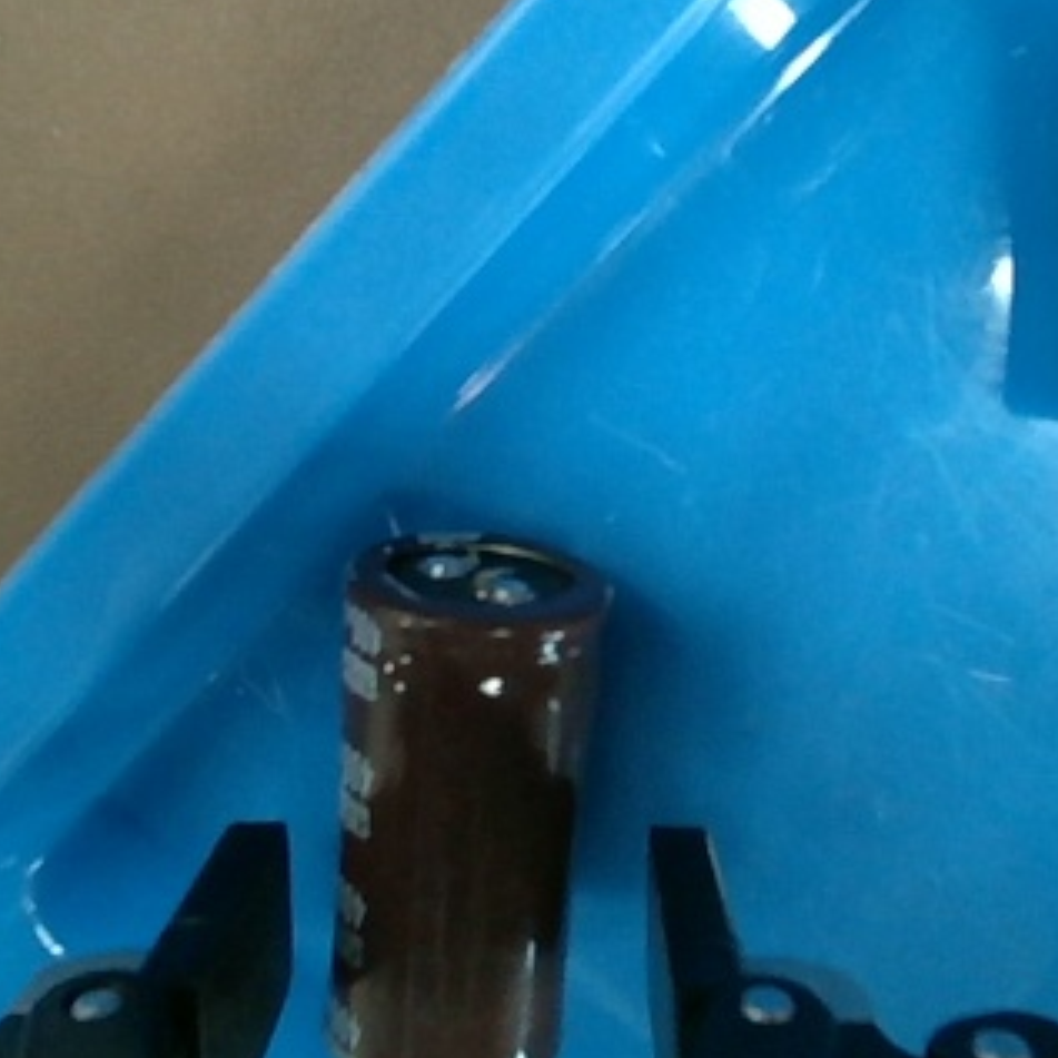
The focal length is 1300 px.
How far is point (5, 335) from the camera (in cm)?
15.9
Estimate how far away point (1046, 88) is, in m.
0.143
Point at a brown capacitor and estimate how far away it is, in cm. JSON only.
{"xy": [458, 862], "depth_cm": 13.7}
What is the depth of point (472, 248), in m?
0.121
